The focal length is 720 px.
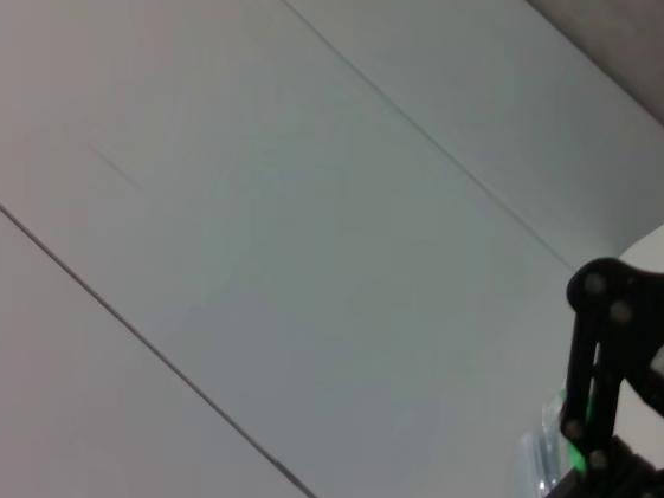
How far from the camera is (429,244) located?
62.2cm

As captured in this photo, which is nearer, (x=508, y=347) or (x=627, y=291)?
(x=627, y=291)

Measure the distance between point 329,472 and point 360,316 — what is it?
0.408ft

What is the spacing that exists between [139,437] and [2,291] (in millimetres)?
123

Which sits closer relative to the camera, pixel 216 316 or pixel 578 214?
pixel 216 316

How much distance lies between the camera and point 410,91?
704 millimetres

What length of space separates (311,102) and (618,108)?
1.245 ft

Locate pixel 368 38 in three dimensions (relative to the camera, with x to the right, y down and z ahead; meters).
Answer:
(0.036, -0.208, 0.717)

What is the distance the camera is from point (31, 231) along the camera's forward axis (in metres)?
0.474

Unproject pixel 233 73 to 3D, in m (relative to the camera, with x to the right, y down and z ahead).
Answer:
(-0.085, -0.151, 0.623)

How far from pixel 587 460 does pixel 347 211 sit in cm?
40.3

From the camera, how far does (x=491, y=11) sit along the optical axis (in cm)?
81.4

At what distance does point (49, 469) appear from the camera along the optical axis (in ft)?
1.328

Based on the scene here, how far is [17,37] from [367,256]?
319 mm

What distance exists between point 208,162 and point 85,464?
25.0 centimetres

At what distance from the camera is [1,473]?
0.392m

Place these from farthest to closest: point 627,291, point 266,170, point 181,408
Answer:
point 266,170
point 181,408
point 627,291

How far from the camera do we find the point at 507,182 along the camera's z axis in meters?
0.698

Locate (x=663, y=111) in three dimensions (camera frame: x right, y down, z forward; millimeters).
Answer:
(367, -153, 825)

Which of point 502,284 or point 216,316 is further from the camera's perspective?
point 502,284

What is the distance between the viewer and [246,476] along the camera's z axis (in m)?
0.458

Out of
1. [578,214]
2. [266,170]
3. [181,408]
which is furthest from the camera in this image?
[578,214]

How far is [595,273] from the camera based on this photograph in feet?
0.676
